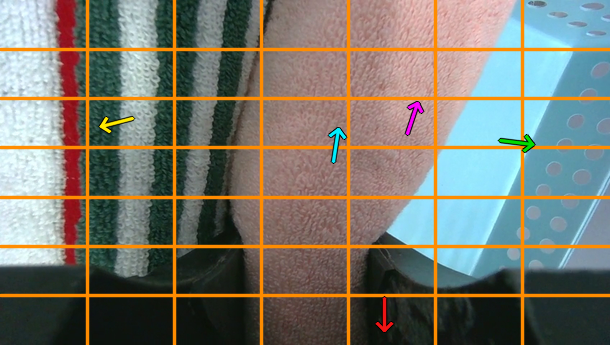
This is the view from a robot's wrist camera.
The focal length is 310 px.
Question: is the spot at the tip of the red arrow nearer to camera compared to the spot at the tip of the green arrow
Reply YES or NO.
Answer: YES.

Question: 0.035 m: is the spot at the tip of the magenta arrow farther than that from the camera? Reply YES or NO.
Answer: YES.

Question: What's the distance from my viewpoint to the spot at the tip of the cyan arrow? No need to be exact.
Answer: 0.08 m.

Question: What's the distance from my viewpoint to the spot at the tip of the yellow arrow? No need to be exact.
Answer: 0.08 m.

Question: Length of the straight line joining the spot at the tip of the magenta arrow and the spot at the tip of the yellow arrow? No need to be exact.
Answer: 0.09 m.

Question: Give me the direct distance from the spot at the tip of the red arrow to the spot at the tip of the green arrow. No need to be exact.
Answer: 0.16 m.

